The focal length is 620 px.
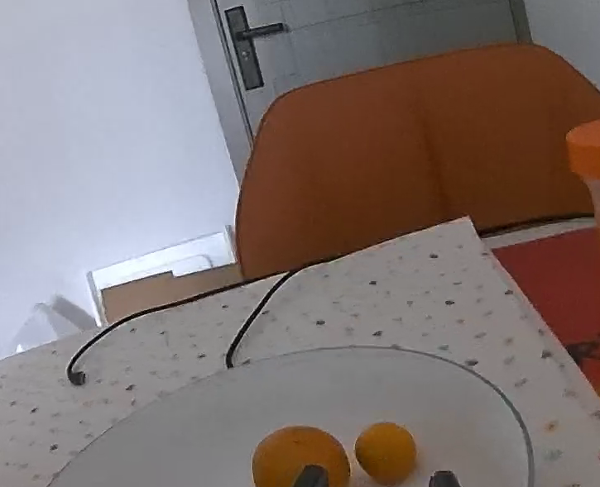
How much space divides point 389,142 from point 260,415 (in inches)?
19.33

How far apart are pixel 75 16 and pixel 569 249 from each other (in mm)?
1590

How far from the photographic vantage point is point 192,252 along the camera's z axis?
1.775 meters

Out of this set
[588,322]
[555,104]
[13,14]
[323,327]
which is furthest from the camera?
[13,14]

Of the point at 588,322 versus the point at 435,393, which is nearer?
the point at 435,393

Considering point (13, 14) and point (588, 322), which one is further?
point (13, 14)

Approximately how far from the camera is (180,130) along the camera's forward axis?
1702 mm

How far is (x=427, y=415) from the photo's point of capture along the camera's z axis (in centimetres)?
24.6

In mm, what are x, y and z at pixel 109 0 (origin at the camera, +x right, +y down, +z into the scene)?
(-544, -694, 1601)

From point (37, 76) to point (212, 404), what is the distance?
5.408 ft

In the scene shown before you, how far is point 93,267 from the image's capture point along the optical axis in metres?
1.805

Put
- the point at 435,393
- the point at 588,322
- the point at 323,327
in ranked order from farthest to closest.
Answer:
the point at 323,327 > the point at 588,322 > the point at 435,393

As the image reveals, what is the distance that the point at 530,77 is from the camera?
0.684 m

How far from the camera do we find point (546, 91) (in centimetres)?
67.3

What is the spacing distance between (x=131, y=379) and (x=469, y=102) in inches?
19.86

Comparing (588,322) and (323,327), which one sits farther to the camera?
(323,327)

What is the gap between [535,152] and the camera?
676 mm

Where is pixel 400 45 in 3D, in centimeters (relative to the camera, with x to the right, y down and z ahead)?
(25.7, -54.5, 161.4)

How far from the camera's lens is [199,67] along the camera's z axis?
5.432 ft

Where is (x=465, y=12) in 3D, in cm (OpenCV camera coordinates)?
(43.3, -64.8, 158.4)

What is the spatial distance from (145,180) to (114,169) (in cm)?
9.9

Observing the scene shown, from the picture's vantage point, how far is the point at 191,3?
5.226 feet

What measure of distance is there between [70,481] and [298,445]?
111mm
